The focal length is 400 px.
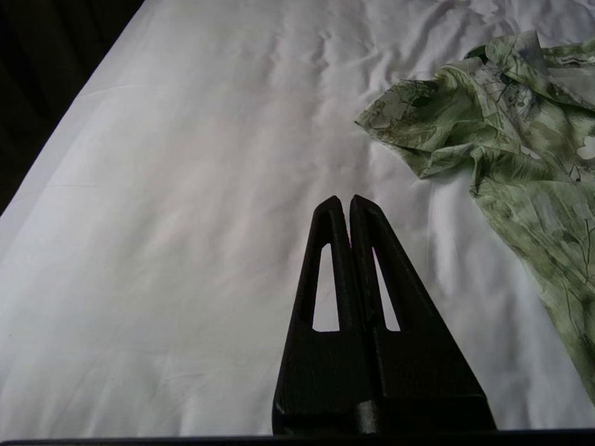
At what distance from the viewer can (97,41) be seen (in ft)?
4.639

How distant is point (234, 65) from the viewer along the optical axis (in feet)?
1.712

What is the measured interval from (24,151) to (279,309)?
124.7cm

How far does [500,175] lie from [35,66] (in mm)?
1357

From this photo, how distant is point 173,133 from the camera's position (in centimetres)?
42.9

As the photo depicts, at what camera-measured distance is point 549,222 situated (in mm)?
368

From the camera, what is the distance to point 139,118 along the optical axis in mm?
433

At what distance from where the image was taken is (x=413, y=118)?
45.9cm

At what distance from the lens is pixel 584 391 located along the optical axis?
29.0 centimetres

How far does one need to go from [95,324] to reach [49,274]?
2.24 inches

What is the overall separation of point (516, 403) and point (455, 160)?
23.4 cm

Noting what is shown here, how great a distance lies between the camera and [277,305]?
335 mm

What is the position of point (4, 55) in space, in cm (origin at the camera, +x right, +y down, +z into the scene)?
(-82.3, -47.2, 115.3)

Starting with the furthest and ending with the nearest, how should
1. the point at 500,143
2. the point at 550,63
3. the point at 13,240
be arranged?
the point at 550,63
the point at 500,143
the point at 13,240

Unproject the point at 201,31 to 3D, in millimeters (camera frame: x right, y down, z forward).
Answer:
(-134, -267, 565)

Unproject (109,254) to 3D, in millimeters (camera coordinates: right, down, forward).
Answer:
(-161, 27, 347)

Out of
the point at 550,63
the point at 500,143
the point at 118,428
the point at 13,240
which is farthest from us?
the point at 550,63

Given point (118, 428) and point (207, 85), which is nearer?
point (118, 428)

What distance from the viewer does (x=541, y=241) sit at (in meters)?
0.356

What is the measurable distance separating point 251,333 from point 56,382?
139 millimetres

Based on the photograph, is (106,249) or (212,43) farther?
(212,43)

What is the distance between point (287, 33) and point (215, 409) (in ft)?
1.659
